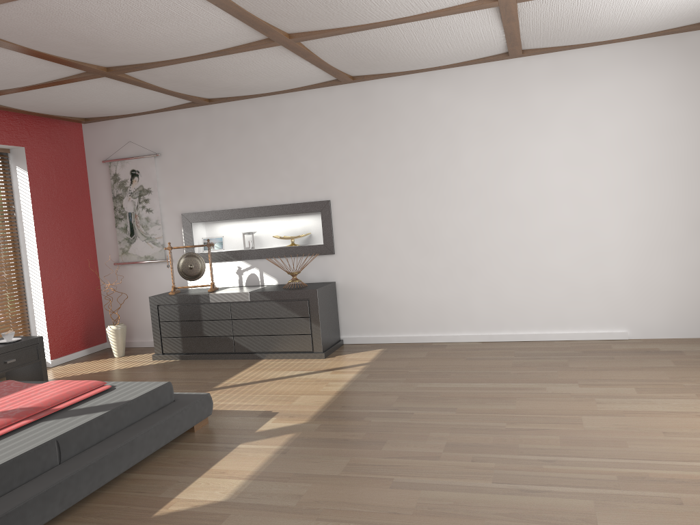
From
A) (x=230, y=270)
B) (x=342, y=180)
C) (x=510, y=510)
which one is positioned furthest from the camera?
(x=230, y=270)

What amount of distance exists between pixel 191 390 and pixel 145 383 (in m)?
0.94

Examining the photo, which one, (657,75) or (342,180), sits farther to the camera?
(342,180)

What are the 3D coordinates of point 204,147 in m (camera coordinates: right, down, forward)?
(-1.45, -1.14, 6.02)

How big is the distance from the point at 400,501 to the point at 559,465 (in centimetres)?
78

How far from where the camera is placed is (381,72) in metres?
5.05

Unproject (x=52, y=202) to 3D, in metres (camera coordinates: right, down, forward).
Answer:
(-2.93, -0.59, 5.98)

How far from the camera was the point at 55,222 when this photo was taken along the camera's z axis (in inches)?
236

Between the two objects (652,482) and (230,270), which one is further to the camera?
(230,270)

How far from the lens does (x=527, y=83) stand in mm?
5072

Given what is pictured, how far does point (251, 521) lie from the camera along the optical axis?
248 centimetres

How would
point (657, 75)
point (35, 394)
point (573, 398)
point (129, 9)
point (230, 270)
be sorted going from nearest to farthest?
point (129, 9), point (35, 394), point (573, 398), point (657, 75), point (230, 270)

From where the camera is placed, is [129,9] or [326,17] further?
[326,17]

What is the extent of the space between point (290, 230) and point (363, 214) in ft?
2.92

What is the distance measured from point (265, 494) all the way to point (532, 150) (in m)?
3.66

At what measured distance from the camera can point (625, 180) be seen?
4.92 metres

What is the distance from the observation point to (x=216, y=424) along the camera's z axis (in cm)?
374

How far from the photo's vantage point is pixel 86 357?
6.14 meters

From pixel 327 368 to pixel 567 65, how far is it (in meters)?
3.15

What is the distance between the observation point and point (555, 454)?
9.46 ft

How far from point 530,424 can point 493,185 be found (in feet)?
8.19

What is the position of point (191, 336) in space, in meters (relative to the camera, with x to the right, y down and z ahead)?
(-1.47, 0.69, 5.62)

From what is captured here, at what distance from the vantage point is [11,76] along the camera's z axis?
4.11 meters
